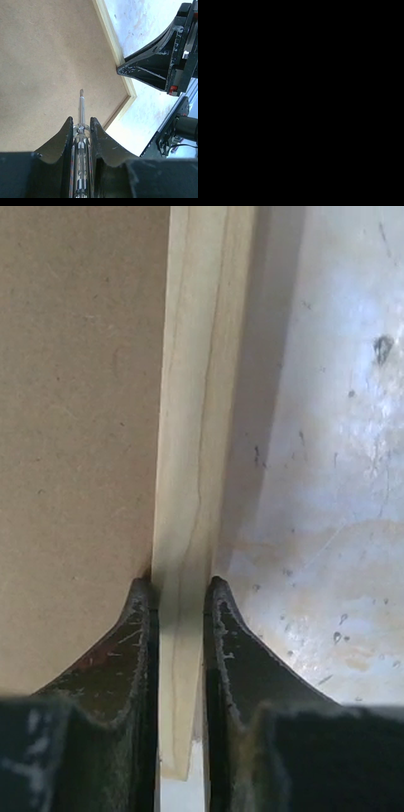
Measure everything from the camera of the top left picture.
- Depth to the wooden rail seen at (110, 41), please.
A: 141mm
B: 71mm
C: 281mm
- C
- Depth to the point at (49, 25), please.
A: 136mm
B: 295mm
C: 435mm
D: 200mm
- D
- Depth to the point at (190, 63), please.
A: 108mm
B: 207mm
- B
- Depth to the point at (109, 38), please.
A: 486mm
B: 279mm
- B
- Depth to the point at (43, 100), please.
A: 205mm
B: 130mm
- A
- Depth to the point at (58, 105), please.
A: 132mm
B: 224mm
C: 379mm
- B
